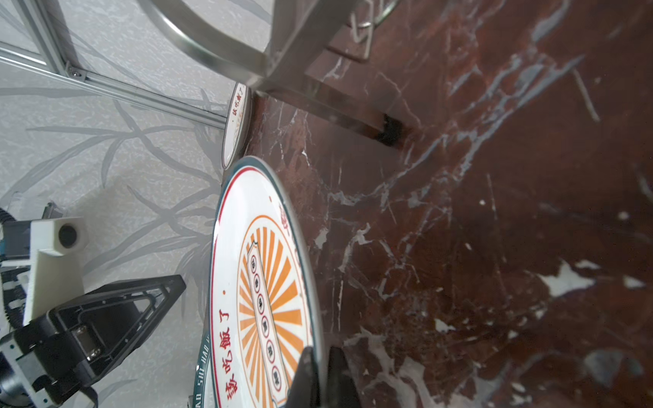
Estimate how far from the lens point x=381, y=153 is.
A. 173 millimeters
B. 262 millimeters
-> A. 173 millimeters
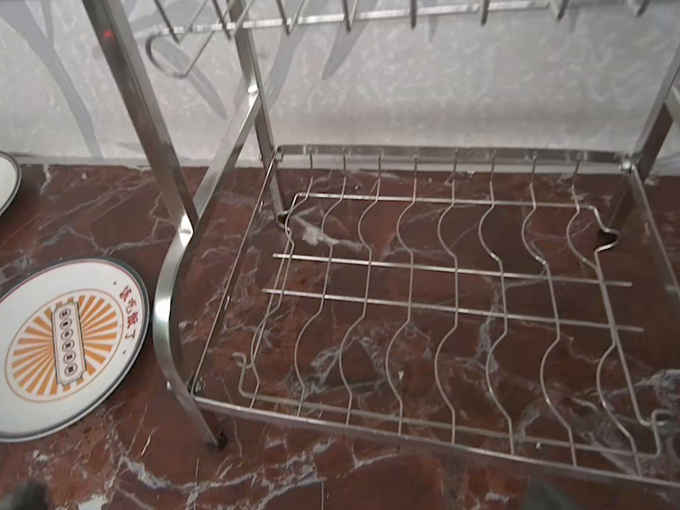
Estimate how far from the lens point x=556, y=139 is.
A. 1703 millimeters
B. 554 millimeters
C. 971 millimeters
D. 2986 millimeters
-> B. 554 millimeters
